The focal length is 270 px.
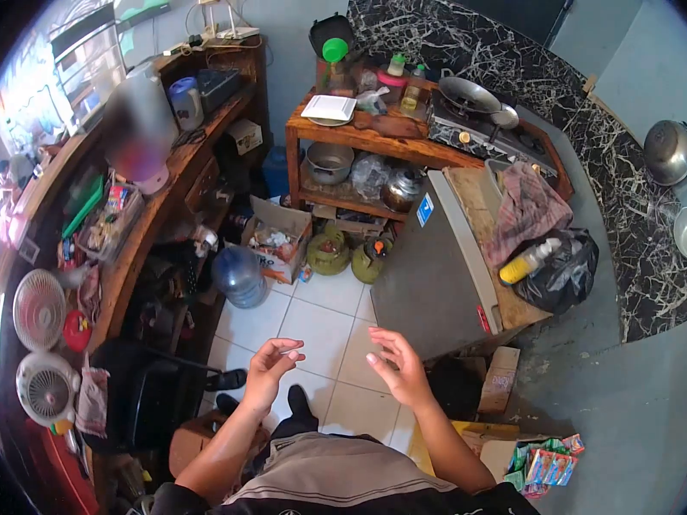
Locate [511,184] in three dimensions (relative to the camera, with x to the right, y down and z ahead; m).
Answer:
(0.448, -0.202, 0.586)

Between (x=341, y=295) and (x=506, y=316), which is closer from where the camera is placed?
(x=506, y=316)

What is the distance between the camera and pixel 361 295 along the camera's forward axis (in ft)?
5.526

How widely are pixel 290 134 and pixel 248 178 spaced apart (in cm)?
65.5

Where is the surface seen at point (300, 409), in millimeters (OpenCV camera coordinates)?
(-249, 836, 1276)

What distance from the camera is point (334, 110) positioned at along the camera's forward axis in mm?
932

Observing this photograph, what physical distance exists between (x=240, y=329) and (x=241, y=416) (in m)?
1.235

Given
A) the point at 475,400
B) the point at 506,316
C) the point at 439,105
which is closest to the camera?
the point at 506,316

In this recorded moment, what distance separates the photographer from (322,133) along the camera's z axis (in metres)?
0.996

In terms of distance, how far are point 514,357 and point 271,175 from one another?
1.939 metres

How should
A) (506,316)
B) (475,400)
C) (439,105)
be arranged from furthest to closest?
(475,400) → (439,105) → (506,316)

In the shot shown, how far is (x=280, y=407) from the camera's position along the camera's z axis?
1300 mm

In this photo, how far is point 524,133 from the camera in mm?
1080

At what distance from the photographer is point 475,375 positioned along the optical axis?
1.227m

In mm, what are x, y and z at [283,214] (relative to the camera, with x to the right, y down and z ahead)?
(-382, -271, 1633)

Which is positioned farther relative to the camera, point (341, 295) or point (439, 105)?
point (341, 295)

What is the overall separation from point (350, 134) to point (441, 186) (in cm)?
45.6

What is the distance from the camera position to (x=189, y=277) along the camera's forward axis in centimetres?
107.4

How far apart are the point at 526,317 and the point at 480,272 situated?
6.95 inches

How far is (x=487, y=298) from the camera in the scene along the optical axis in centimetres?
56.3

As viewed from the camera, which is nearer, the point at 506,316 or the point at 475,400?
the point at 506,316

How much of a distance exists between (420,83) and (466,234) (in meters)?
0.895

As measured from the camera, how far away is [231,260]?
1.283 meters
